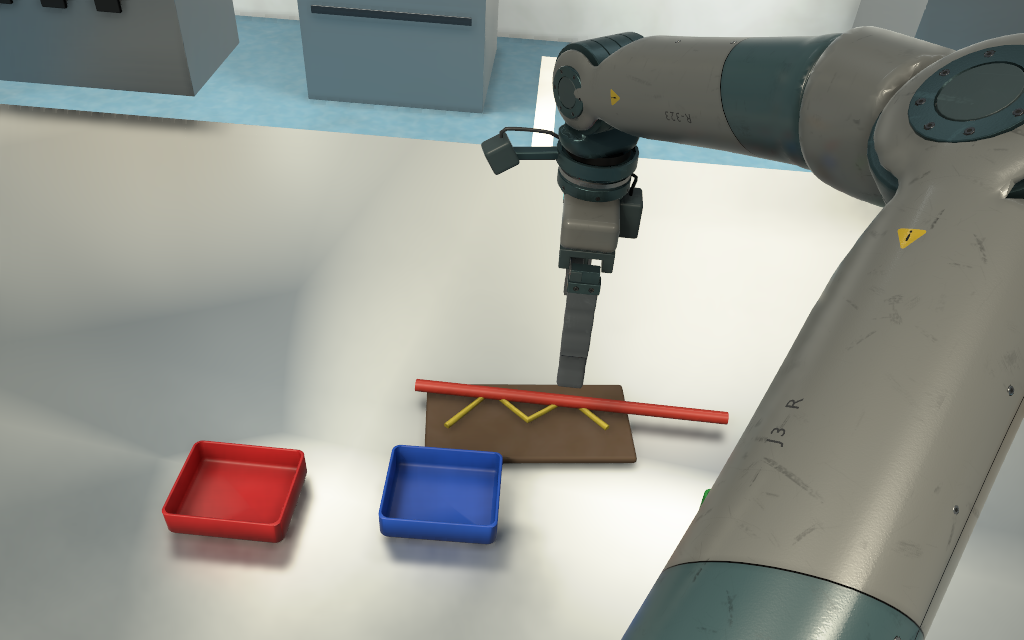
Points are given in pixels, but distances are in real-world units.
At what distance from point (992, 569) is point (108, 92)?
11.149 feet

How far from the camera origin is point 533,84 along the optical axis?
3503 mm

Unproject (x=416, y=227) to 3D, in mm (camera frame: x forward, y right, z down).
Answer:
(1158, -135, -131)

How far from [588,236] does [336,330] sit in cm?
42.1

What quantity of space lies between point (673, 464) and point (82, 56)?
120.1 cm

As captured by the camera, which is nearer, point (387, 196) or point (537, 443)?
point (537, 443)

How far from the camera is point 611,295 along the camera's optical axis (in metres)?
1.064

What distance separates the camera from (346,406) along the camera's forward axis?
892 millimetres

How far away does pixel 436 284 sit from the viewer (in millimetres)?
1062

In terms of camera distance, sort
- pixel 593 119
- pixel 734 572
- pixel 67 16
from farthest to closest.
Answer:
pixel 67 16
pixel 593 119
pixel 734 572

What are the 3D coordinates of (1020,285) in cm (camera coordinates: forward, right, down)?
(31.4, 19.5, -1.3)

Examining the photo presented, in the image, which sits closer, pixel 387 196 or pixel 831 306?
pixel 831 306

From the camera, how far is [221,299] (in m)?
1.017

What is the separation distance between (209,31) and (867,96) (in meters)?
1.333

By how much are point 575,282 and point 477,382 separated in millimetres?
280

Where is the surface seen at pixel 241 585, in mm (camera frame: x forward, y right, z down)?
(724, -239, 234)

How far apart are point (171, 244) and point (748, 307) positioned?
0.766m

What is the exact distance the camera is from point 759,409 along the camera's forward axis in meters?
0.340

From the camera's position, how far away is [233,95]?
3278mm

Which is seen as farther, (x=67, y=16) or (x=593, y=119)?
(x=67, y=16)

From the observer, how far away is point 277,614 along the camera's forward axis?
27.76 inches

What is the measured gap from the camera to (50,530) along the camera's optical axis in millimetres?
756

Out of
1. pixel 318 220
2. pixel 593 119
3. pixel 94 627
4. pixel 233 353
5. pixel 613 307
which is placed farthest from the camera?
pixel 318 220
